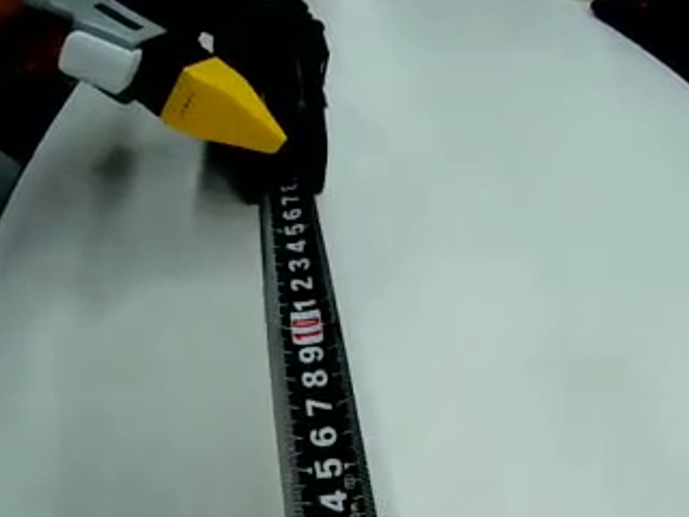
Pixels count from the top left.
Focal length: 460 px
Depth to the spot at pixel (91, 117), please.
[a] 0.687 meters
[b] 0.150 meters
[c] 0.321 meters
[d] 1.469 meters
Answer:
[c]
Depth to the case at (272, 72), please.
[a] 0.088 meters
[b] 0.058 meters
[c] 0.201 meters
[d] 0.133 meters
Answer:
[c]
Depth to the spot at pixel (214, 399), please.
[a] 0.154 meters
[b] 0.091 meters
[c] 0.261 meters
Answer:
[a]
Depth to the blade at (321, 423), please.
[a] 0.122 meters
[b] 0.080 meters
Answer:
[a]
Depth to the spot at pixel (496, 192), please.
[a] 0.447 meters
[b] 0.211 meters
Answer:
[b]
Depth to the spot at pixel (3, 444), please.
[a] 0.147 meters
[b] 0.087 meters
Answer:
[a]
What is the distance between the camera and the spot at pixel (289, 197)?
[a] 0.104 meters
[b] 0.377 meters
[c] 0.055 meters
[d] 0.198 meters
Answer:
[d]
